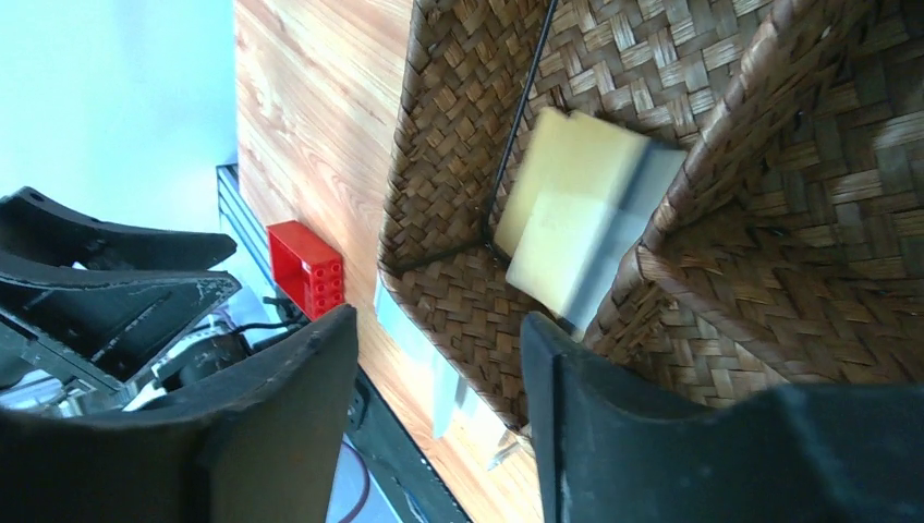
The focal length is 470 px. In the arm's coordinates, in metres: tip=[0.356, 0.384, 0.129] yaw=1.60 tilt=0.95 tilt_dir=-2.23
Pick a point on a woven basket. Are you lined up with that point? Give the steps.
Woven basket: pixel (697, 71)
Spot straight below the gripper: (584, 256)
Error right in the image: about 0.028 m
Error up in the image: about 0.074 m
Image right, in the arm's axes = (cos(yaw), sin(yaw)) = (cos(1.60), sin(1.60)) = (-0.029, 1.000)
Image up, in the arm's axes = (-sin(yaw), cos(yaw)) = (-1.000, -0.029)
Move = error right * image right + error up * image up = 0.028 * (-0.029, 1.000) + 0.074 * (-1.000, -0.029) = (-0.075, 0.026) m
Target = tip + move = (0.356, 0.384) + (-0.075, 0.026) = (0.281, 0.410) m
Length of the move = sqrt((-0.075)^2 + 0.026^2) = 0.079 m
Lined up (within 0.02 m)? 0.079 >= 0.02, so no
